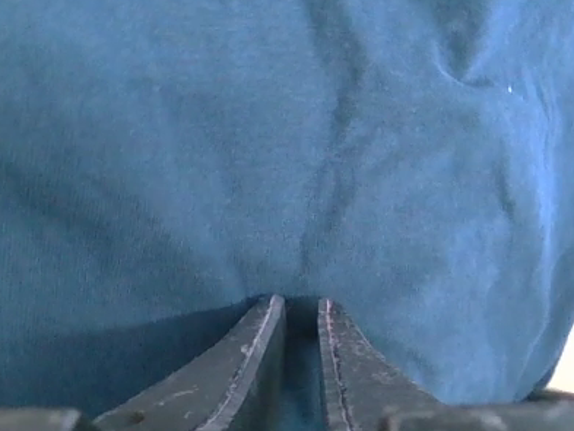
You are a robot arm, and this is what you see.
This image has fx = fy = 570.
1. Between point [536, 221] and point [143, 225], which is nearer the lens? Answer in a sentence.
The nearer to the camera, of point [143, 225] and point [536, 221], is point [143, 225].
2. What is the direct line distance between point [497, 313] and point [268, 256] in centimeters? Answer in a sentence.
The distance separating point [497, 313] and point [268, 256] is roughly 9.9 centimetres.
3. Depth of point [411, 95] from the viewer in centimeters? Answer in a sentence.
Looking through the camera, point [411, 95] is about 15.6 centimetres away.
